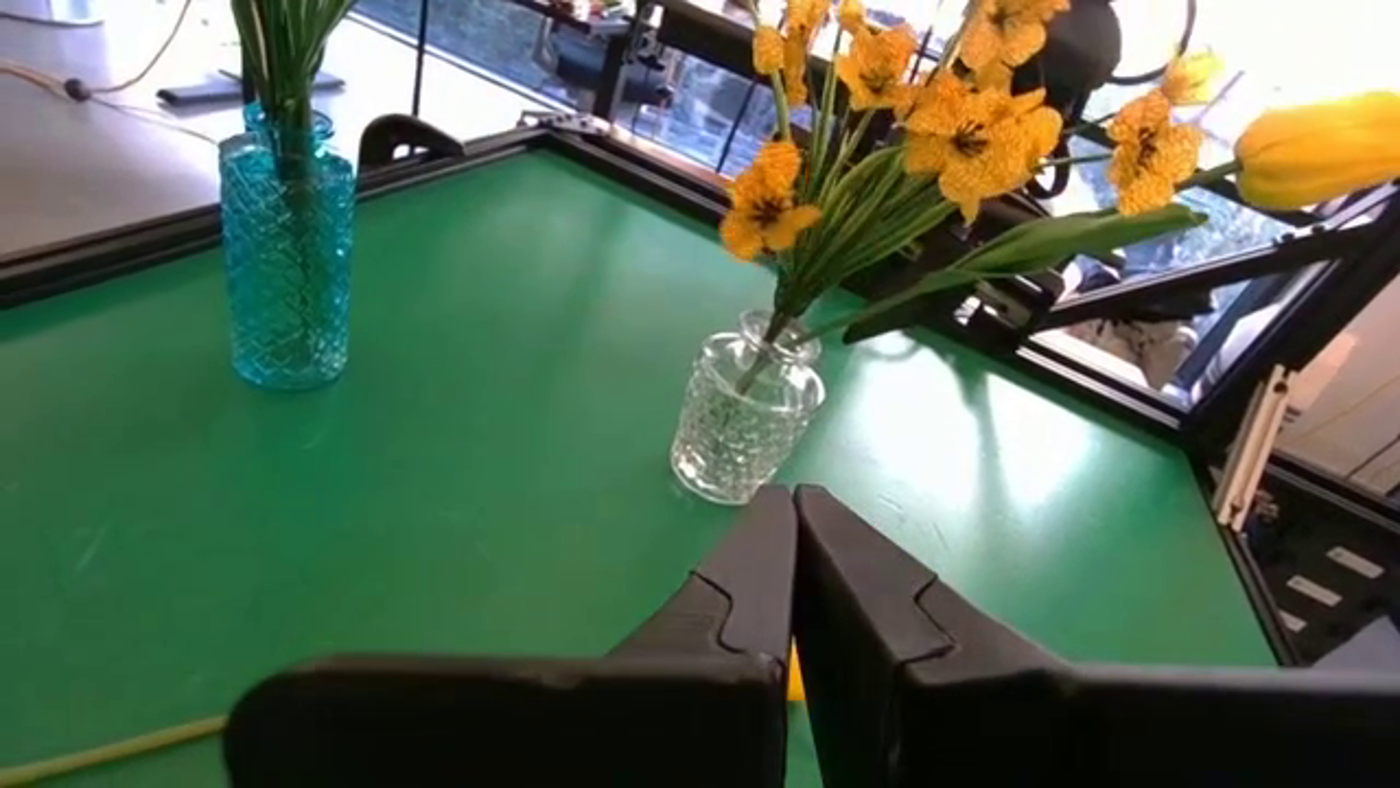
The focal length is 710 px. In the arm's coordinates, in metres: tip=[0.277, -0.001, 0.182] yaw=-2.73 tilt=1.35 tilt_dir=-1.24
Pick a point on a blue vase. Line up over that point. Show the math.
Blue vase: pixel (285, 178)
Where the gripper would land: below the image
Gap right in the image ≈ -0.183 m
Gap up in the image ≈ 0.235 m
Image right, in the arm's axes = (cos(yaw), sin(yaw)) = (cos(-2.73), sin(-2.73)) = (-0.916, -0.400)
Image up, in the arm's axes = (-sin(yaw), cos(yaw)) = (0.400, -0.916)
Move = gap right × image right + gap up × image up = -0.183 × (-0.916, -0.400) + 0.235 × (0.400, -0.916) = (0.262, -0.142) m
Goal = tip + move = (0.277, -0.001) + (0.262, -0.142) = (0.539, -0.143) m
Distance to move = √(0.262² + (-0.142)²) = 0.298 m
Lined up before moving (within 0.02 m)? 0.298 ≥ 0.02, so no
